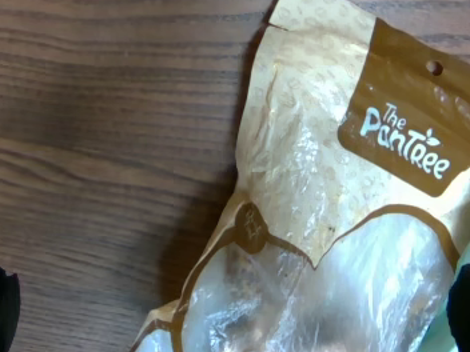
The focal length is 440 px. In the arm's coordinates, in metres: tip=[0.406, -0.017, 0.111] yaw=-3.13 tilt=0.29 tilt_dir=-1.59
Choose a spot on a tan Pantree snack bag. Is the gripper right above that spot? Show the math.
Tan Pantree snack bag: at (386, 130)
Going straight down, the gripper lands at: (214, 165)
Offset right in the picture ≈ 0.072 m
Offset up in the picture ≈ 0.022 m
Picture right, in the arm's axes = (cos(yaw), sin(yaw)) = (cos(-3.13), sin(-3.13)) = (-1.000, -0.012)
Picture up, in the arm's axes = (-sin(yaw), cos(yaw)) = (0.012, -1.000)
Move = offset right · picture right + offset up · picture up = 0.072 · (-1.000, -0.012) + 0.022 · (0.012, -1.000) = (-0.072, -0.023) m
Target = tip + move = (0.406, -0.017) + (-0.072, -0.023) = (0.334, -0.040) m
Distance to move = √((-0.072)² + (-0.023)²) = 0.076 m
Lined up (within 0.02 m)? 0.076 ≥ 0.02, so no
